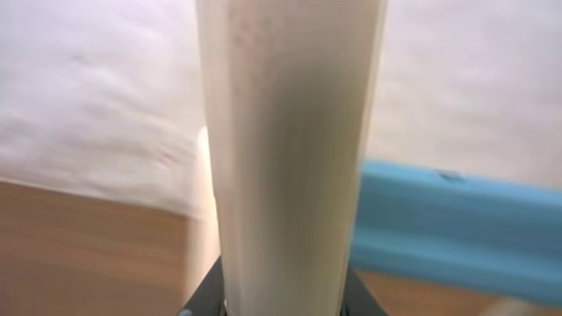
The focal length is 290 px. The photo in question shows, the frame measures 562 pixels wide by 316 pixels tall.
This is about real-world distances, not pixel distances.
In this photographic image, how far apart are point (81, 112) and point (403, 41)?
0.50 m

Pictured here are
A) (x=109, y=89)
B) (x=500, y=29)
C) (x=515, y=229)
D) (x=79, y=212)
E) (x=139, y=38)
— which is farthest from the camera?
(x=79, y=212)

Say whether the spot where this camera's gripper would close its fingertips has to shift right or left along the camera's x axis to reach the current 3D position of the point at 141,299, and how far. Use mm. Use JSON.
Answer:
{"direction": "left", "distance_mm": 179}

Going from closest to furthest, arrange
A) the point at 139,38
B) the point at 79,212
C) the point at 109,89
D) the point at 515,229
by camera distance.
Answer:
the point at 515,229
the point at 139,38
the point at 109,89
the point at 79,212

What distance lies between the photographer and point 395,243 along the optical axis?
0.18 metres

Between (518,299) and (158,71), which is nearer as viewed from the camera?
(518,299)

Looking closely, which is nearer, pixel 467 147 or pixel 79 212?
pixel 467 147

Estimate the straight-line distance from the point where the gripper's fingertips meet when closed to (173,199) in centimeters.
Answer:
45.6

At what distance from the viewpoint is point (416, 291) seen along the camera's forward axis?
1.391 feet

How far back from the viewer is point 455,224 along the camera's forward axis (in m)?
0.17

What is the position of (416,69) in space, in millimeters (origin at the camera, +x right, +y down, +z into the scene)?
(181, -118, 375)

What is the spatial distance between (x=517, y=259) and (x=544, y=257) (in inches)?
0.54

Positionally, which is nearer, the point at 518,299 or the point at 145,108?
the point at 518,299

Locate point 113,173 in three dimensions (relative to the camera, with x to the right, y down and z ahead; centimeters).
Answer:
(-29.3, 2.4, 50.9)

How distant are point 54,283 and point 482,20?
0.64 m

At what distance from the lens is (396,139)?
16.39 inches

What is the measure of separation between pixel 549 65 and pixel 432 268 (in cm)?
34.7

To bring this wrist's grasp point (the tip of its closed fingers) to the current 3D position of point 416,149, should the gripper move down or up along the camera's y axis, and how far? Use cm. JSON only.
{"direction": "up", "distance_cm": 4.5}

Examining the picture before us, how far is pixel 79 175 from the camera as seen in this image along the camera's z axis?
522 millimetres

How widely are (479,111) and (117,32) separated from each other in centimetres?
51.5

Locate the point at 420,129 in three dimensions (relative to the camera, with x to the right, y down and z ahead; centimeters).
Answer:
(20.0, -4.3, 40.7)

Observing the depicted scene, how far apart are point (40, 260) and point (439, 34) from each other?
24.57 inches

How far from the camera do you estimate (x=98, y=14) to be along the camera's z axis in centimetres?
40.2

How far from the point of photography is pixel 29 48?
1.433ft

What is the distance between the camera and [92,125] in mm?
475

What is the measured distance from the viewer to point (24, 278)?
38.6 centimetres

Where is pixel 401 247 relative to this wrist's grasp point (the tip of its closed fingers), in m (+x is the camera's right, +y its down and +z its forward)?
(0.077, 0.025, 0.081)
